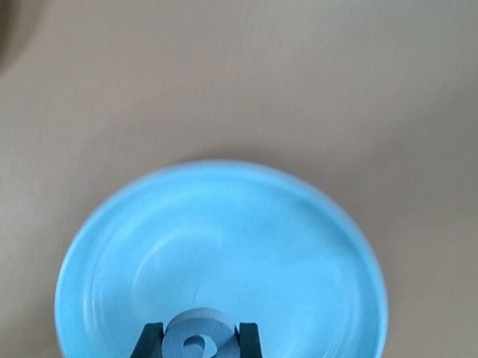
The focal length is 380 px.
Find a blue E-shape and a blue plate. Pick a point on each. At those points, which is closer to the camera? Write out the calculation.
Blue E-shape: pixel (182, 341), depth ≈ 14.7 cm
Blue plate: pixel (237, 238), depth ≈ 23.6 cm
Compare the depths: 14.7 < 23.6
Answer: blue E-shape
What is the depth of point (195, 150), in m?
0.230
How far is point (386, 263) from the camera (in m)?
0.242
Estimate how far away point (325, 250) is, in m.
0.229
